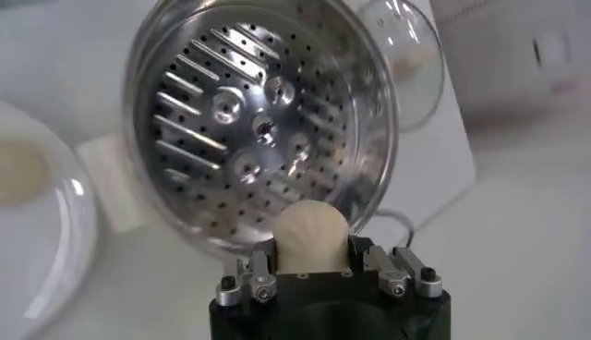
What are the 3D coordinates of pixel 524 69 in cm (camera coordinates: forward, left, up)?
(85.4, -64.4, 30.1)

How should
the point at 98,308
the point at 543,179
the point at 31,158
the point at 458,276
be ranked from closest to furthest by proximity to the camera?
the point at 31,158, the point at 98,308, the point at 458,276, the point at 543,179

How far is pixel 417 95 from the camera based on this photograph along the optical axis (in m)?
0.67

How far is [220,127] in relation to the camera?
345 millimetres

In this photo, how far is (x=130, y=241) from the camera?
1.438 feet

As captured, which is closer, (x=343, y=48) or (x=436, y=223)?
(x=343, y=48)

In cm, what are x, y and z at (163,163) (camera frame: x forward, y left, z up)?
(31.8, 14.1, 1.3)

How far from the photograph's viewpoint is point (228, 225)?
354mm

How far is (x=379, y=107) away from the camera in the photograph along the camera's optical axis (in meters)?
0.39

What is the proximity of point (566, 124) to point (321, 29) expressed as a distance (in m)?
0.87

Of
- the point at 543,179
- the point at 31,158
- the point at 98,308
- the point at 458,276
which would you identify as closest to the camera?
the point at 31,158

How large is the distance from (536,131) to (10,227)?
1.22 metres

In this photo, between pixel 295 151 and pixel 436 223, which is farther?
pixel 436 223

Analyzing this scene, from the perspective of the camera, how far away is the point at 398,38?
0.65 m

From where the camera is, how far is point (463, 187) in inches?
30.31

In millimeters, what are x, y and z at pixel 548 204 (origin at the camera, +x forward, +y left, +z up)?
(593, -495, -57)

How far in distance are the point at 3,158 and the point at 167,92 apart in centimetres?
23.0

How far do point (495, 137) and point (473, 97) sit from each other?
0.488 feet

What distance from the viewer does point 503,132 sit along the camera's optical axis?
3.261ft

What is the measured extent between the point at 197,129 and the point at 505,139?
3.202 feet

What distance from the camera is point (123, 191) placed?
263mm

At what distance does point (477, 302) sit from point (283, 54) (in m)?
0.45
